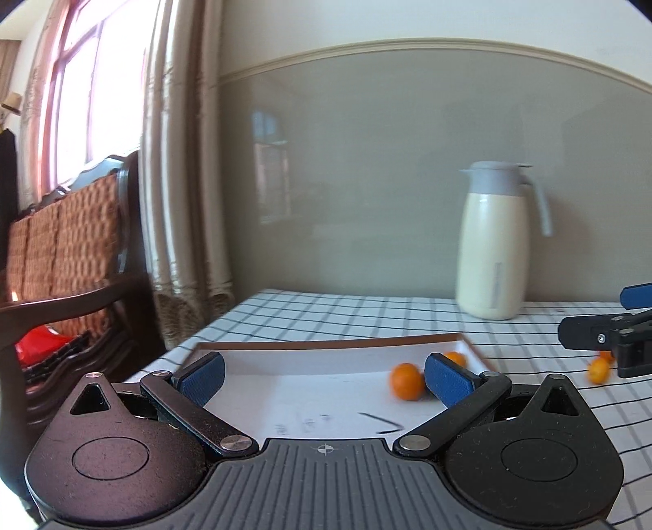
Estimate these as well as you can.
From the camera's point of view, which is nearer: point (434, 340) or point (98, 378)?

Point (98, 378)

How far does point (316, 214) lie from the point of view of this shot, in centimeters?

About 66.8 centimeters

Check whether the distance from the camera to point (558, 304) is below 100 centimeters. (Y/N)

Y

